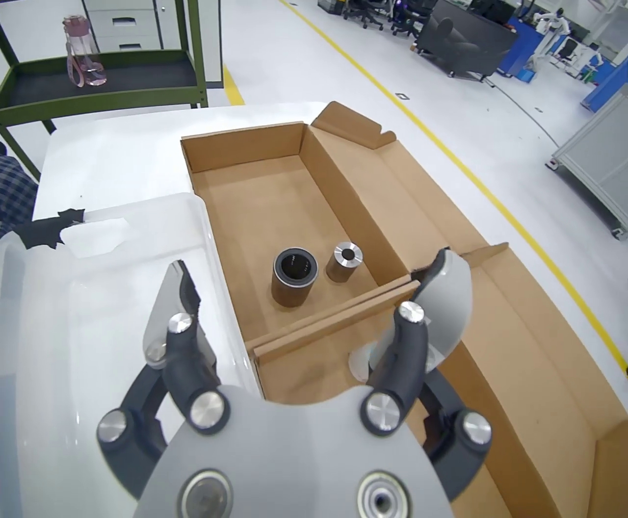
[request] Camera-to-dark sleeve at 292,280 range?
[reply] 25.7cm
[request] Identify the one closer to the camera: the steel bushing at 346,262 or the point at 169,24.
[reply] the steel bushing at 346,262
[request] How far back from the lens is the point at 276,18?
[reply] 269.8cm
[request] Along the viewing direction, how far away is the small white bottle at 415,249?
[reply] I don't see a small white bottle.
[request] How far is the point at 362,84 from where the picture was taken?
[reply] 214.0cm
